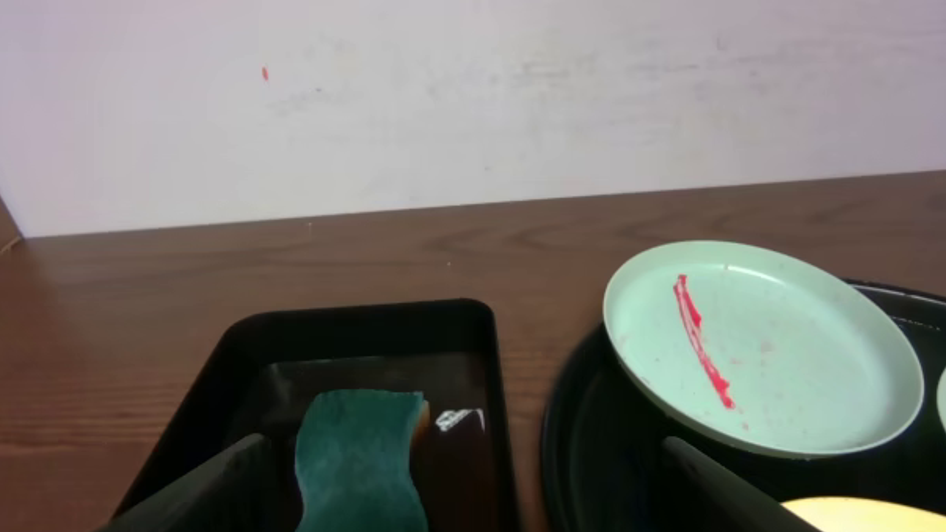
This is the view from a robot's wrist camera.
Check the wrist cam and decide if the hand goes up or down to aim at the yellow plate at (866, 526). down
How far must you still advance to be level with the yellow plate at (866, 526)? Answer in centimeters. approximately 8.7 cm
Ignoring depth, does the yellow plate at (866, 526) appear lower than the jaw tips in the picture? yes
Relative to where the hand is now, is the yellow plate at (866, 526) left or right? right
